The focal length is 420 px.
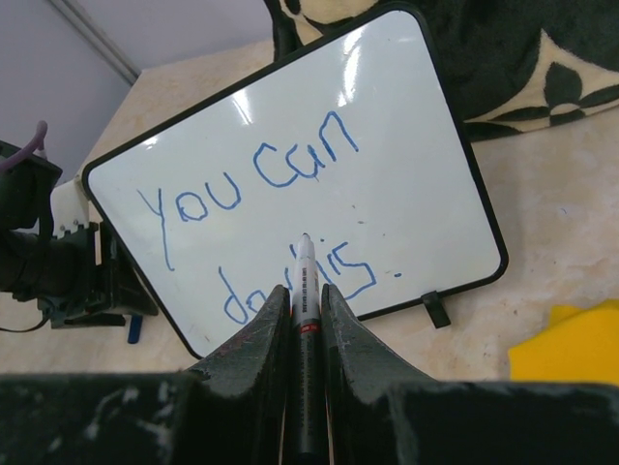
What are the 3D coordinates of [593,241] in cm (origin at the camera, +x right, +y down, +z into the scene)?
(22.7, 0.7, 32.6)

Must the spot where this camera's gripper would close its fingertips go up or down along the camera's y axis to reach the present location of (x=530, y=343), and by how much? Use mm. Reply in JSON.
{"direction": "down", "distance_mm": 48}

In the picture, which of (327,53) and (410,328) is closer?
(327,53)

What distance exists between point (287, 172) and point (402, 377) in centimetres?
25.6

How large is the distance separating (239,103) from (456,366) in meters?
0.26

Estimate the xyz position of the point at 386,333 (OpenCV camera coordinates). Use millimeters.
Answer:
(67, 88, 363)

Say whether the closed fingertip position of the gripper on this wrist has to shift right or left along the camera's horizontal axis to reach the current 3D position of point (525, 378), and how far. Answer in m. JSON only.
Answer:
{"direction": "right", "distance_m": 0.133}

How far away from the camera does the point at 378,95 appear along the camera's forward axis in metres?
0.28

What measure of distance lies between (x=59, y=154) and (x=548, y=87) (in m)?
0.82

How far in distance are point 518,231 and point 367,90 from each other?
0.613ft

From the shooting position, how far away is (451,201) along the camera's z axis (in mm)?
297

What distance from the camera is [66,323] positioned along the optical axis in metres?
0.44

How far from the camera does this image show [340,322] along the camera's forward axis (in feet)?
0.34

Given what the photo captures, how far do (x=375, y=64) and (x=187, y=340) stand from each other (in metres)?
0.30

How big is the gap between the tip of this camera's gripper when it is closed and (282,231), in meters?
0.19

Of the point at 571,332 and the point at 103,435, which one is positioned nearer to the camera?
the point at 103,435

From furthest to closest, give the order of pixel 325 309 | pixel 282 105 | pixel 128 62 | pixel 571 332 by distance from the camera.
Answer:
pixel 128 62 → pixel 282 105 → pixel 571 332 → pixel 325 309

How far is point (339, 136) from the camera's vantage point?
0.30 m

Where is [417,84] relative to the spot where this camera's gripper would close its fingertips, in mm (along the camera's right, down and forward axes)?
(71, -119, 125)

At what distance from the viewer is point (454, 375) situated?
32.2cm

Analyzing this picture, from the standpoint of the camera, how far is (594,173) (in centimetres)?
35.3

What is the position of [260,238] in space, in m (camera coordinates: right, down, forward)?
(-0.039, 0.005, 0.344)

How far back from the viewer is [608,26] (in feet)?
1.05

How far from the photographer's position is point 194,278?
0.37m

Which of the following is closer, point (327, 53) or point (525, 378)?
point (525, 378)

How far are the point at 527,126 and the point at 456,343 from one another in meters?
0.22

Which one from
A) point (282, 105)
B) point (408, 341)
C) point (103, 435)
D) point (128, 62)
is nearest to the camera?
point (103, 435)
